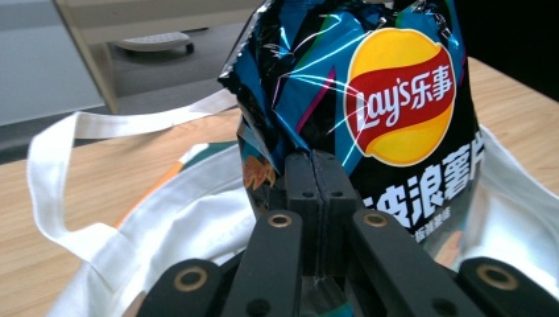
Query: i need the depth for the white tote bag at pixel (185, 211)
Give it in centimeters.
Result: Looks like 21.0 centimetres.
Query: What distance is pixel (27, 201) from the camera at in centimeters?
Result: Roughly 27.2 centimetres.
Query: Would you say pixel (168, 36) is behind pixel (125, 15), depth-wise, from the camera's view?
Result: Yes.
